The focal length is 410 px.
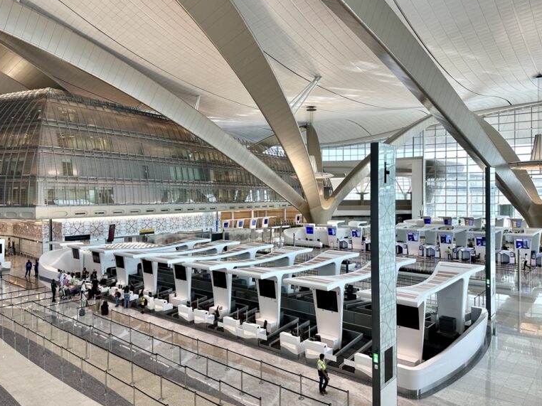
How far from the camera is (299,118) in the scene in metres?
45.5

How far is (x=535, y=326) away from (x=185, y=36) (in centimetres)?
2102

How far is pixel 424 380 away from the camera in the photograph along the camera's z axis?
9240 mm

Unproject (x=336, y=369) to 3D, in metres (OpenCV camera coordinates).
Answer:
(1.73, 4.38, 10.69)

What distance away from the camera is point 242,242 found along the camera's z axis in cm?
3131

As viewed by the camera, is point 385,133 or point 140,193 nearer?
point 140,193

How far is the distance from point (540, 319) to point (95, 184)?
3094cm

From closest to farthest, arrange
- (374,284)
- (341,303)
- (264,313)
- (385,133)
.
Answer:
(374,284)
(341,303)
(264,313)
(385,133)

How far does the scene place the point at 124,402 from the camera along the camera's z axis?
336 inches

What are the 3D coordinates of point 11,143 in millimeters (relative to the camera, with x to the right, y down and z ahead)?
(-19541, -4449, 30846)

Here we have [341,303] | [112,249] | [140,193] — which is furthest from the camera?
[140,193]

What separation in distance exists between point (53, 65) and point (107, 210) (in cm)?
1164

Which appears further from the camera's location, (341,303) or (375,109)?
(375,109)

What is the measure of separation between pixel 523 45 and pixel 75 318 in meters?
24.6

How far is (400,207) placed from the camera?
6211 cm

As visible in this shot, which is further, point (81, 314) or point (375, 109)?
point (375, 109)

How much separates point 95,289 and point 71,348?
7.65 meters

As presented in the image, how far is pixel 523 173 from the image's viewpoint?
1549 inches

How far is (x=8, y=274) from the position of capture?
25.5 meters

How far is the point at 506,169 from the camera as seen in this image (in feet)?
97.1

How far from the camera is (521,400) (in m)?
8.73

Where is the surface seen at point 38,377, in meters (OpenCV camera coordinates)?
(-5.48, 4.13, 9.66)

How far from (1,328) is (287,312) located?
9.58m
